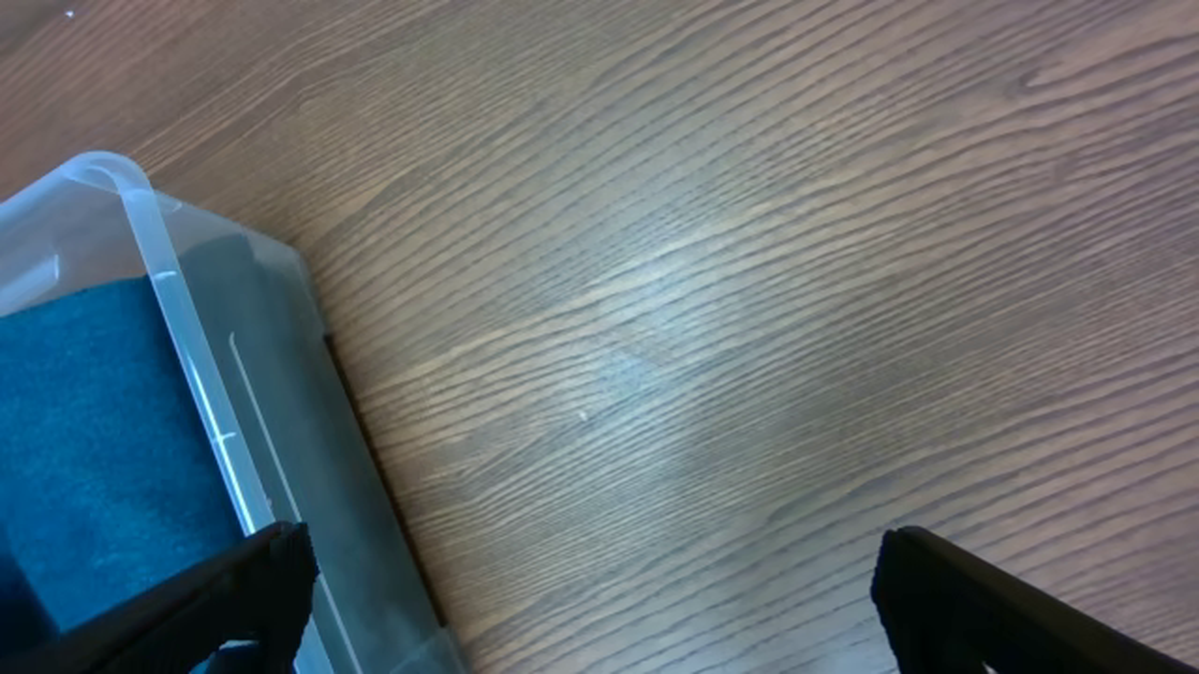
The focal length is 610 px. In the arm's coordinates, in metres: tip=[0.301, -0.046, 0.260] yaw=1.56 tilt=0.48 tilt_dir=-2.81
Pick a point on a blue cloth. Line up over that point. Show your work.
Blue cloth: pixel (115, 498)
Where the gripper would land: (676, 402)
Error right in the image ≈ -0.250 m
Error up in the image ≈ -0.038 m
Image right, in the arm's axes = (cos(yaw), sin(yaw)) = (cos(1.56), sin(1.56)) = (0.011, 1.000)
Image up, in the arm's axes = (-sin(yaw), cos(yaw)) = (-1.000, 0.011)
Move = error right × image right + error up × image up = -0.250 × (0.011, 1.000) + (-0.038) × (-1.000, 0.011) = (0.035, -0.250) m
Goal = tip + move = (0.301, -0.046) + (0.035, -0.250) = (0.336, -0.296) m
Length of the move = √(0.035² + (-0.250)²) = 0.252 m
Already lined up (within 0.02 m)? 0.252 ≥ 0.02, so no
